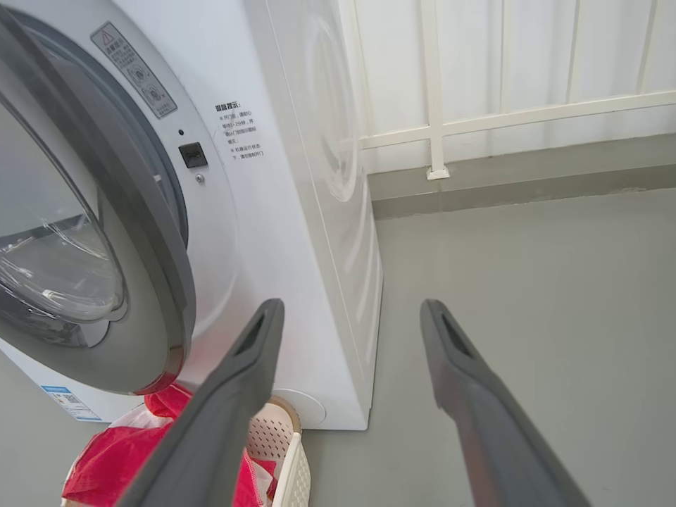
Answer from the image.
If you stretched a string from the low grey kerb at (x=560, y=168) straight to pixel (x=429, y=60), how long would it be? Tell me briefly.
Looks like 20.4 inches.
Need depth of pixel (x=451, y=436) from the camera. Tell me briefly.
Looks like 20.1 inches.
which one is more distant pixel (x=215, y=169) or pixel (x=604, y=129)
Answer in a sentence.
Pixel (x=604, y=129) sits farther back.
The low grey kerb at (x=560, y=168): more than 90 inches from the lens or not? (yes/no)
No.
Looking at this photo, is pixel (x=393, y=91) or pixel (x=296, y=51) farther from where the picture was taken? Answer in a sentence.
Pixel (x=393, y=91), it's more distant.
How far is pixel (x=501, y=54) from me, looking through this camera? Tell me briefly.
39.2 inches from the camera.
In the actual world, pixel (x=451, y=436) is how far from pixel (x=215, y=169)? Tell me briefly.
19.3 inches
Camera-to-pixel (x=429, y=60) range? Tell me briefly.
About 39.1 inches from the camera.
